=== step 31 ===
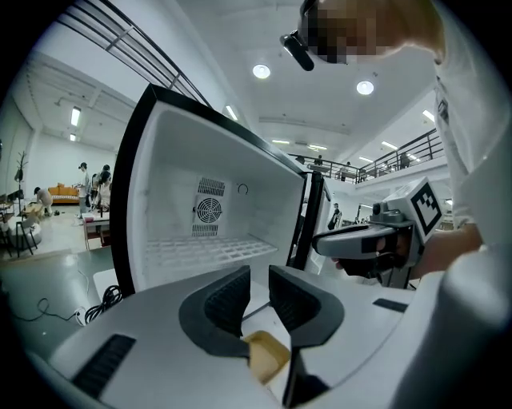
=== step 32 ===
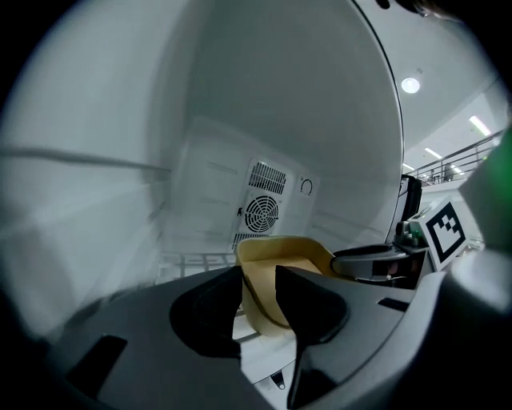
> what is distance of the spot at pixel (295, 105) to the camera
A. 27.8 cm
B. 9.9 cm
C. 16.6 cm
B
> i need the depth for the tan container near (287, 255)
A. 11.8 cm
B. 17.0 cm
B
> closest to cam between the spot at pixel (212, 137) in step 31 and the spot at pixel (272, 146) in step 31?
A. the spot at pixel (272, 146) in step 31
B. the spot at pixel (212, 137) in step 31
B
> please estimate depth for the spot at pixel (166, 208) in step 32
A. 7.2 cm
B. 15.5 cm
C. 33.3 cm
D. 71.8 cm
B
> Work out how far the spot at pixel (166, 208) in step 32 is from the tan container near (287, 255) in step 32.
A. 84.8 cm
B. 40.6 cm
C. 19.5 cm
C
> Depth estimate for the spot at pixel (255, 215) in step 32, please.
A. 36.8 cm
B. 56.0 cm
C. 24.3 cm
C
